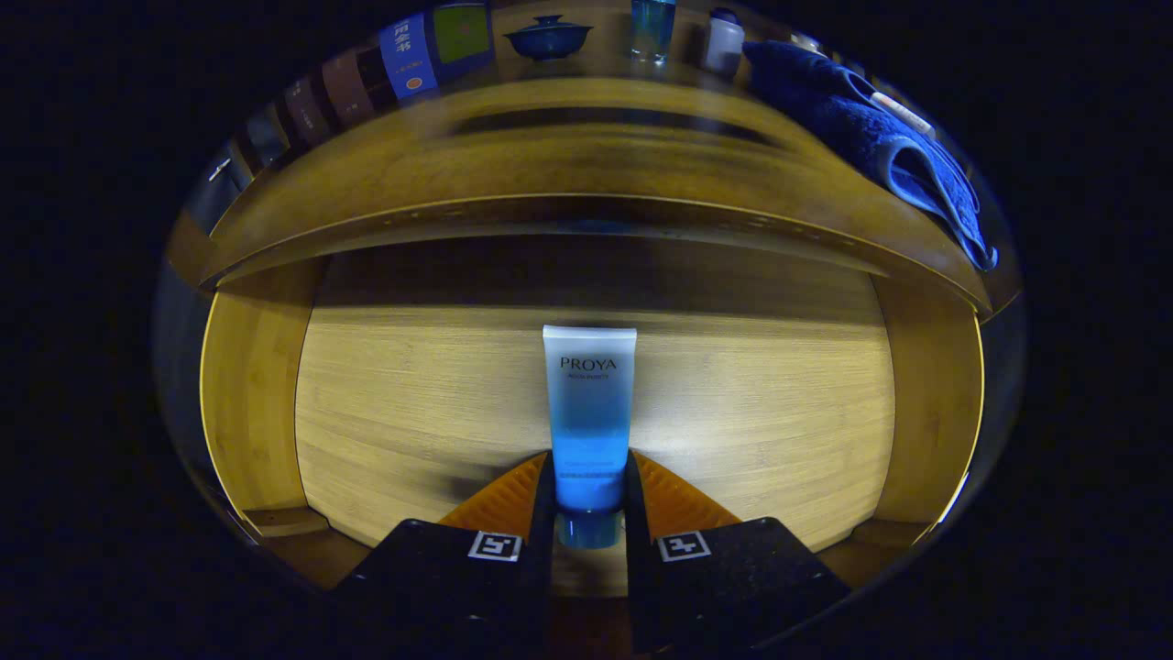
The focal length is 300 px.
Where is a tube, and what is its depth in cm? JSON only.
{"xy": [588, 351], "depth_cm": 11.0}
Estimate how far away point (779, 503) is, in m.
0.145
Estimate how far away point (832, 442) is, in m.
0.156
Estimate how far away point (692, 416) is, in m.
0.162
